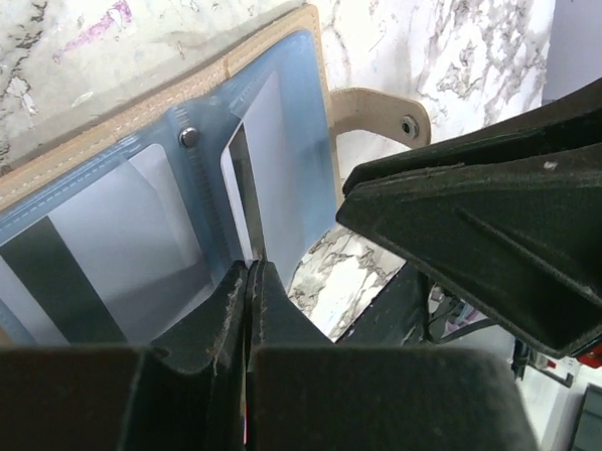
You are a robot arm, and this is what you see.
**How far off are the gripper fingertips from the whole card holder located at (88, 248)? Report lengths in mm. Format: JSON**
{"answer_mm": 54}

